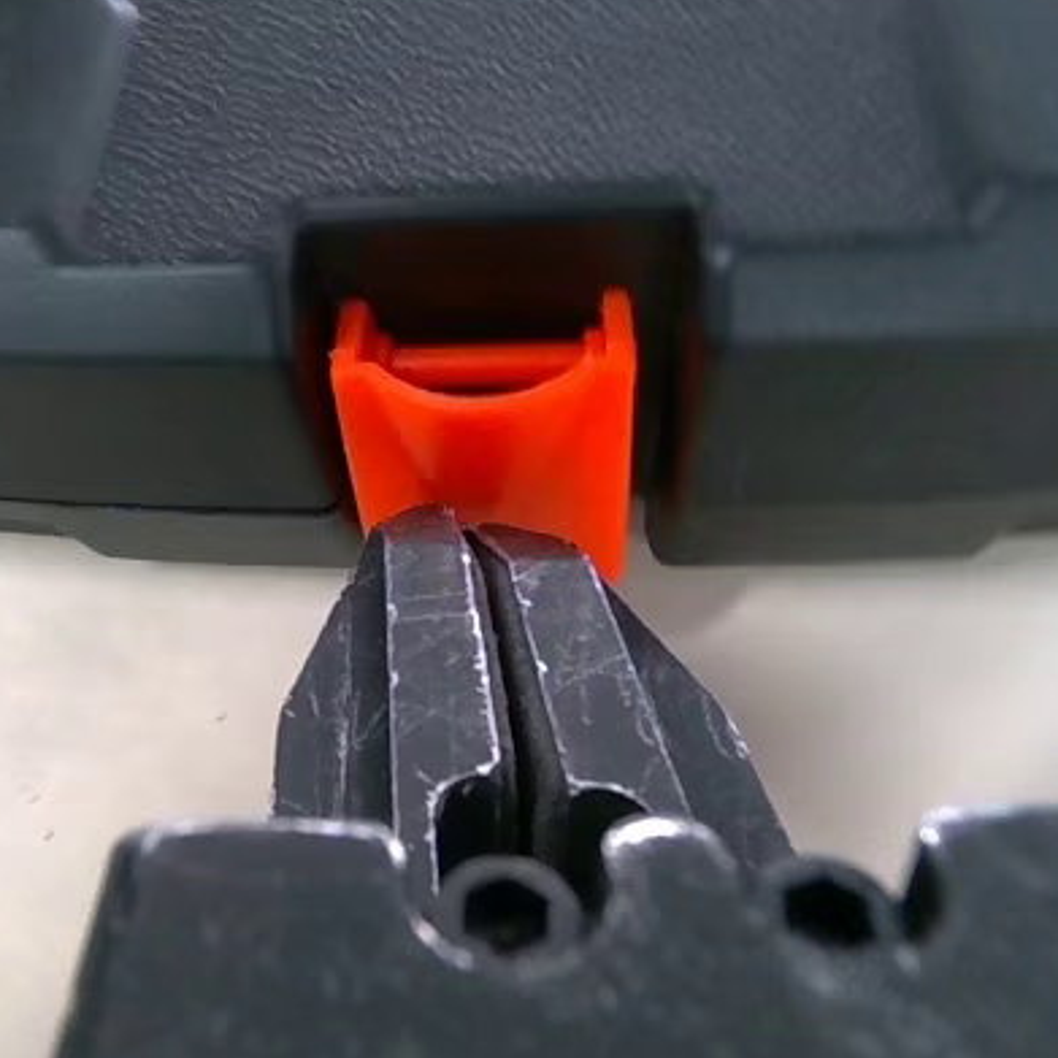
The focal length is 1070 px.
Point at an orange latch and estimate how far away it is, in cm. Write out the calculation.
Position in the image: (483, 428)
Opposite edges: (339, 434), (634, 434)
Span in the image = 634 − 339 = 295 px
Real span ≈ 2.6 cm
Distance = focal length × real span ÷ span in the image = 1070 × 2.6 ÷ 295 = 9.4 cm
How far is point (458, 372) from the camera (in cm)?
9.3
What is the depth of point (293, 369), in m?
0.096
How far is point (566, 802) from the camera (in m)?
0.061
